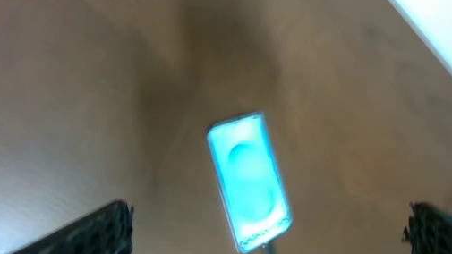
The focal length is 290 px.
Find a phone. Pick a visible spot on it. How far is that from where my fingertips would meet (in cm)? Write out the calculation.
Where the fingertips would meet: at (266, 218), depth ~ 9.5 cm
Phone: at (258, 209), depth ~ 33.6 cm
Ahead = object depth - fingertip depth = 33.6 - 9.5 = 24.1 cm
Right of the fingertips ~ -1.2 cm
Down from the fingertips ~ 7.5 cm
Total distance = sqrt(ahead**2 + right**2 + down**2) = sqrt(24.1**2 + (-1.2)**2 + 7.5**2) = 25.3 cm
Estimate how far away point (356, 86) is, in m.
0.455
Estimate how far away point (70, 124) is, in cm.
26.1
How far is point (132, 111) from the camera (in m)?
0.289
